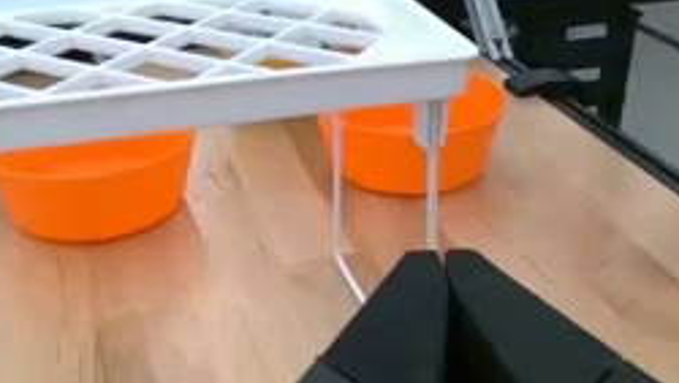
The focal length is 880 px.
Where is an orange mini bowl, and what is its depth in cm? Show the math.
Position in the image: (93, 191)
Endpoints: (3, 203), (187, 180)
Size in pixels = sqrt((187 - 3)^2 + (203 - 180)^2) = 185 px
Physical size ≈ 9.4 cm
Depth = focal length * physical size / size in pixels = 880 * 9.4 / 185 = 44.7 cm
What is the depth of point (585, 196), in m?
0.51
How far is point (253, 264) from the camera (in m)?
0.45
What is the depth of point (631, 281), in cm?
43.0
